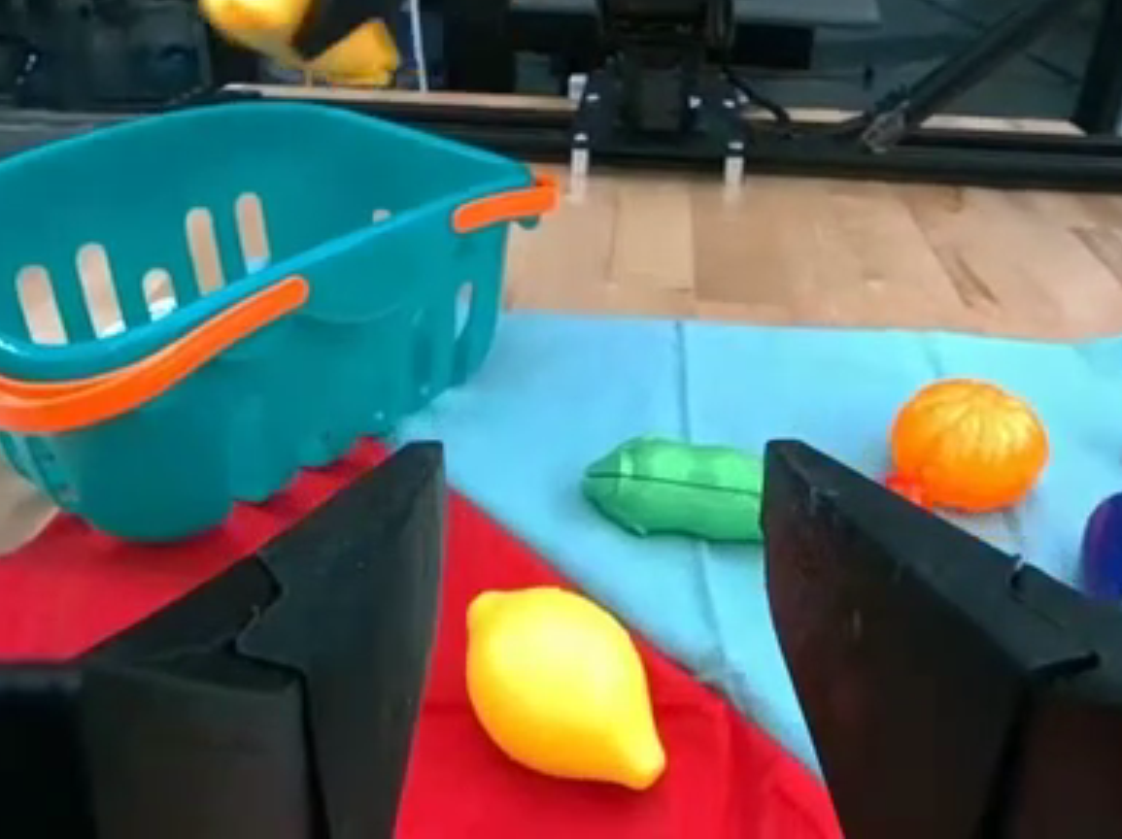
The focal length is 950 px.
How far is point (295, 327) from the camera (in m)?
0.30
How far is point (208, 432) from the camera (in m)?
0.29
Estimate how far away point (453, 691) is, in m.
0.26
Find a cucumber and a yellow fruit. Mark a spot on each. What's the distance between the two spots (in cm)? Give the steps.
Cucumber: at (671, 487), depth ≈ 31.7 cm
Yellow fruit: at (555, 665), depth ≈ 23.3 cm
Gap across the image ≈ 5.1 cm
Depth gap = 31.7 - 23.3 = 8.4 cm
Straight-line distance = sqrt(gap across the image^2 + depth gap^2) = sqrt(5.1^2 + 8.4^2) = 9.8 cm
